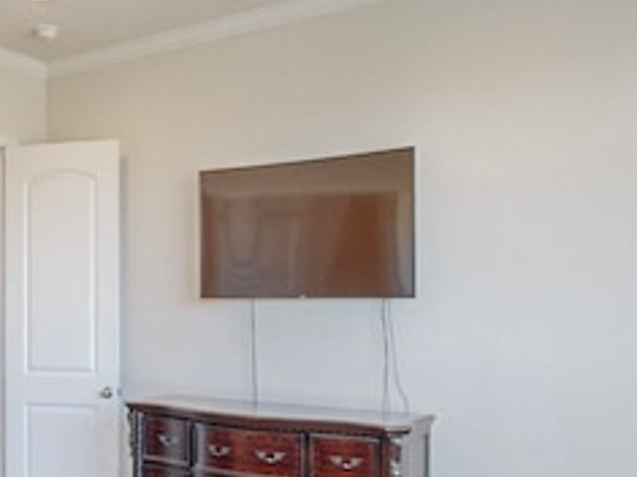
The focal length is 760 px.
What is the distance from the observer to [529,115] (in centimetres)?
335

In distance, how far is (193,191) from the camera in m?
4.13

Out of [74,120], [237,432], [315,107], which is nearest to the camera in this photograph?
[237,432]

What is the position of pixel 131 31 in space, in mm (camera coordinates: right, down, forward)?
(-1046, -1118, 4181)

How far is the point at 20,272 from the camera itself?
4.25 metres

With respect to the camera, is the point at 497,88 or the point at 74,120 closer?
the point at 497,88

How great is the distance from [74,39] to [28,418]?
7.14 ft

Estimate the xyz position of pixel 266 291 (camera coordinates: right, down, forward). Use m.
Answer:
(-0.26, 0.26, 3.59)

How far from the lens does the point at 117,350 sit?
4.09 meters

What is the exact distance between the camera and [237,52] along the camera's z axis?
407 cm

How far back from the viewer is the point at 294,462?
3.10m

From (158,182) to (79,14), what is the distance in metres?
0.95

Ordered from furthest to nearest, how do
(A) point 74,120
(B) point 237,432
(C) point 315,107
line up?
1. (A) point 74,120
2. (C) point 315,107
3. (B) point 237,432

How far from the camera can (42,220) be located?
427 centimetres

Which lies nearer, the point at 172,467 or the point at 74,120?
the point at 172,467

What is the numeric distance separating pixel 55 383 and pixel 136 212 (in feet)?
3.56

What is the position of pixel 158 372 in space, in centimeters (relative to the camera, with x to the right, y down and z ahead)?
(-92, 76, 413)

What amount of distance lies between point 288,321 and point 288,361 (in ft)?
0.67

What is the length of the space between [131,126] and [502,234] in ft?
7.24

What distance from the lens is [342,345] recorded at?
3.64 metres

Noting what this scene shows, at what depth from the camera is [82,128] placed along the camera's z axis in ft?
14.9

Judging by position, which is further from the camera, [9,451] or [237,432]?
[9,451]

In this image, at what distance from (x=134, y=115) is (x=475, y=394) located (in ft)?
8.03
